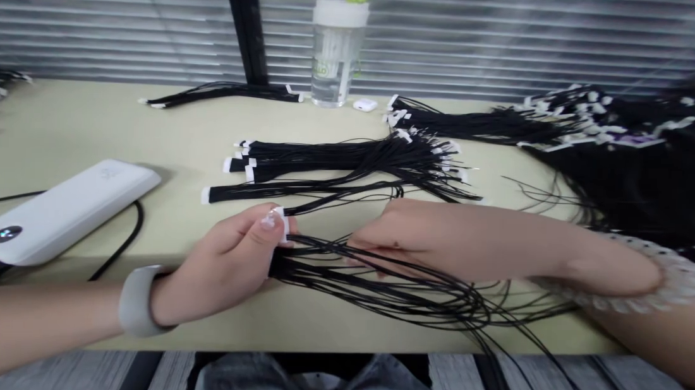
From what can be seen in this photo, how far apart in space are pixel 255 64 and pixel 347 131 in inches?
11.66

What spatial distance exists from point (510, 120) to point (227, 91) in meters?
0.564

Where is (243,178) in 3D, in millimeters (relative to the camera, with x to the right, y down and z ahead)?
(-136, -29, 253)

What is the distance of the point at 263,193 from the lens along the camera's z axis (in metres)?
0.243

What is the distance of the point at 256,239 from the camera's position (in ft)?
0.398

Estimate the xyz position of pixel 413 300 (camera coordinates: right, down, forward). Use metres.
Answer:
(0.049, 0.107, 0.164)

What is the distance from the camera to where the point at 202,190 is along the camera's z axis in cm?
22.6

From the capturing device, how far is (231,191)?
234mm

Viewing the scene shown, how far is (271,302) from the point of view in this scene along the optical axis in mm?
160

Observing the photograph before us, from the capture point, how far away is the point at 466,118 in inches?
17.50

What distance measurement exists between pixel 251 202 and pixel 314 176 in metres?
0.097

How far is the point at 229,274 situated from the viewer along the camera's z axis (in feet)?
0.365

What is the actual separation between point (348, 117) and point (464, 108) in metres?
0.290

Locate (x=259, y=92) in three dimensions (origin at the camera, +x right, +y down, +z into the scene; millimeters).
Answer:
(-195, -303, 445)

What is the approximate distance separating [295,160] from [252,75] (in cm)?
35.0

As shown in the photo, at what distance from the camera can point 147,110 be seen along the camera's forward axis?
334 millimetres

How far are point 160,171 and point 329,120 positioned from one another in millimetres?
316

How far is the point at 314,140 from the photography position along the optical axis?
14.16 inches
